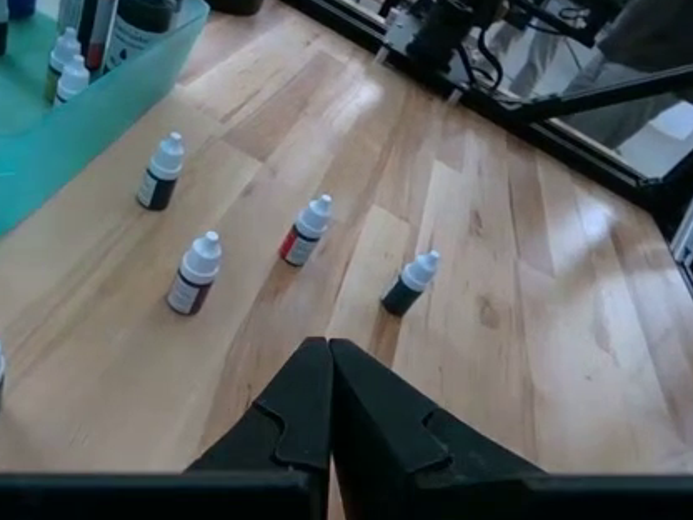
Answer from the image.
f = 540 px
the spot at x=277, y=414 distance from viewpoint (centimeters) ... 7
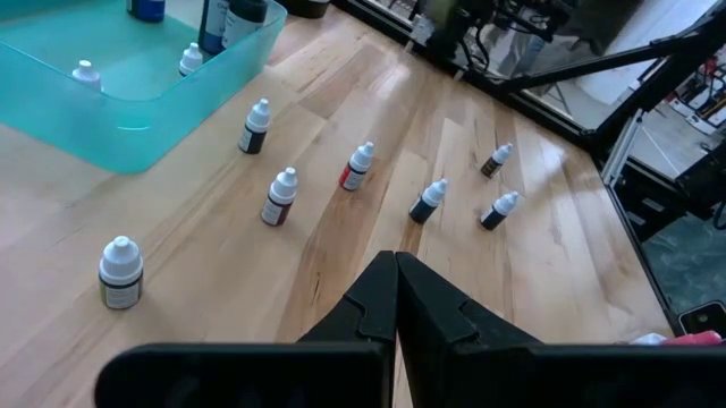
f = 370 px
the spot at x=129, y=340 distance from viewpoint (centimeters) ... 18
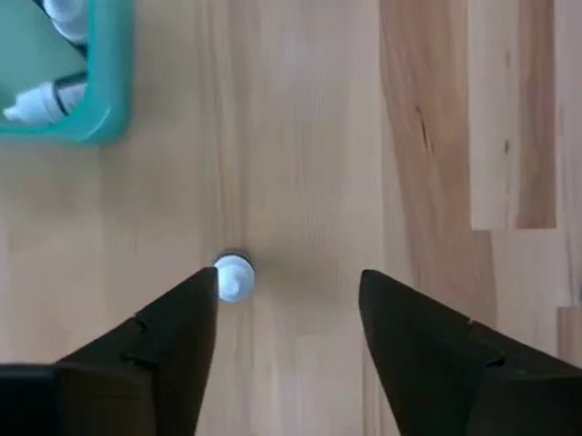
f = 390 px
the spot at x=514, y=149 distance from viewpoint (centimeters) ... 21
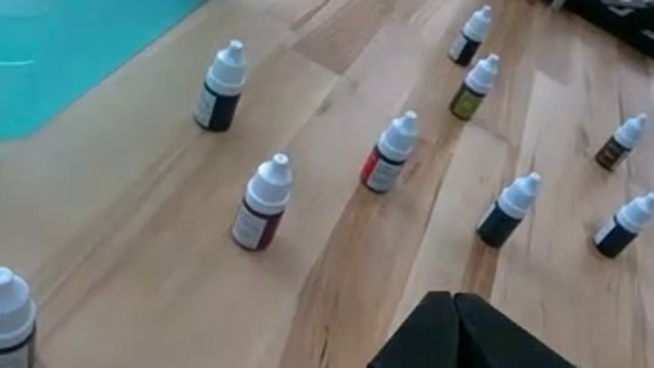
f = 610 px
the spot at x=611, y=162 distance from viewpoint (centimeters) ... 44
